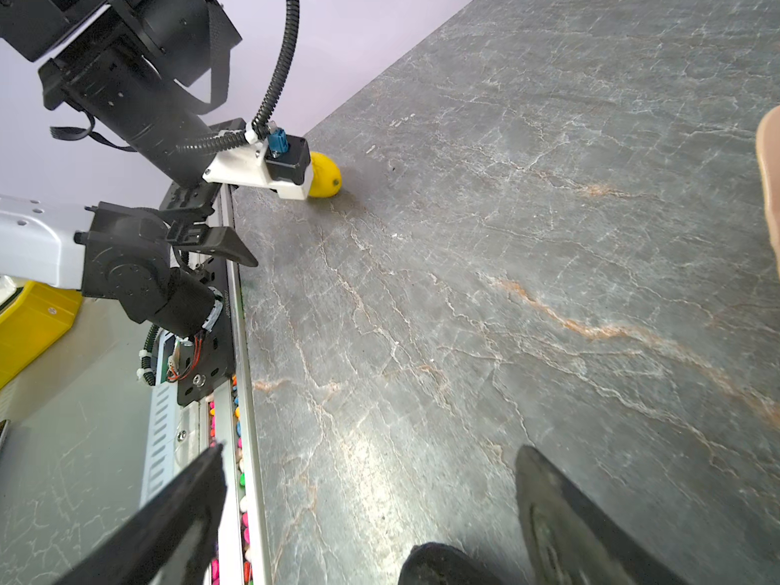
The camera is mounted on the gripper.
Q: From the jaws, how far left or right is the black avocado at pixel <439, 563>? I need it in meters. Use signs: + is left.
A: -0.035
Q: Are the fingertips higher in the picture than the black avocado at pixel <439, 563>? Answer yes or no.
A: yes
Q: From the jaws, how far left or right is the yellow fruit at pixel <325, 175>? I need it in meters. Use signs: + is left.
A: +0.048
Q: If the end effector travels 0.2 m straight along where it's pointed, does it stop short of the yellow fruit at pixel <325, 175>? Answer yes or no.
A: yes
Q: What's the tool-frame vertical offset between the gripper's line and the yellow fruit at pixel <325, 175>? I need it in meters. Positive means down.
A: -0.004
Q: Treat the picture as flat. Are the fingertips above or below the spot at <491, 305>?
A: below
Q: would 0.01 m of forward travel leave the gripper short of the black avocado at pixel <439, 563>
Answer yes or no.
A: yes
